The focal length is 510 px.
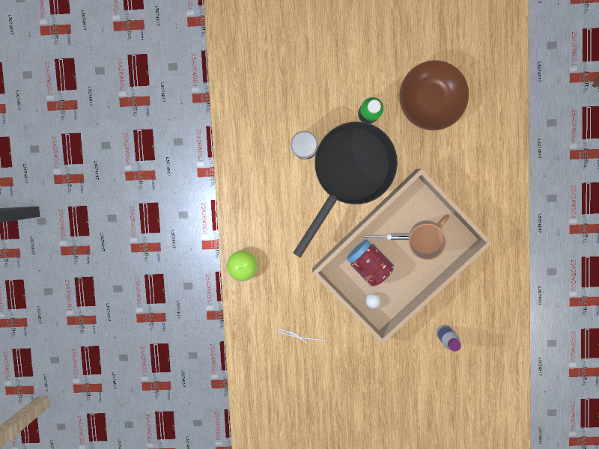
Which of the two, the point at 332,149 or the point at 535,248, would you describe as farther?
the point at 535,248

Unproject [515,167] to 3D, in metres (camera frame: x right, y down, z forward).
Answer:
(0.566, -0.150, 1.333)

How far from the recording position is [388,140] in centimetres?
123.0

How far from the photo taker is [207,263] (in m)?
2.168

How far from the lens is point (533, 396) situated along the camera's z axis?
2176mm

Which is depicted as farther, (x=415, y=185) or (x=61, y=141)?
(x=61, y=141)

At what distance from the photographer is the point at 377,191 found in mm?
1321

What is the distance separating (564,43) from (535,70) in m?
0.150

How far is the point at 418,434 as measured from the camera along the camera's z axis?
1.412 meters

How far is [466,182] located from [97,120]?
153.8 centimetres

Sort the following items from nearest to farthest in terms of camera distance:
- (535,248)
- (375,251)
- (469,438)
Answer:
(375,251) → (469,438) → (535,248)

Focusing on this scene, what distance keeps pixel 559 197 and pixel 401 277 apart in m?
1.103

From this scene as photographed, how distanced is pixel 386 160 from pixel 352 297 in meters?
0.378

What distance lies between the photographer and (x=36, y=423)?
7.431 ft

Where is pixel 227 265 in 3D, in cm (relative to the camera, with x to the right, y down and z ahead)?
(-18.9, 10.7, 132.9)

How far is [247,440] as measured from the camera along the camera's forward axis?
1.431 metres

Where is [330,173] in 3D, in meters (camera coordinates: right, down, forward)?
(0.082, -0.134, 1.347)

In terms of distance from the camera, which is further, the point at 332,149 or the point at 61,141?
the point at 61,141

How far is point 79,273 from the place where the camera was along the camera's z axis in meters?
2.192

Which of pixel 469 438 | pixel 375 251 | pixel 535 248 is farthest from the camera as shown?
pixel 535 248

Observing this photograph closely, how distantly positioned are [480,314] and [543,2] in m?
1.384

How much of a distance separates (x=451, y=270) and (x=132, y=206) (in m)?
1.397

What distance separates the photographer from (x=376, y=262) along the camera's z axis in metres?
1.287
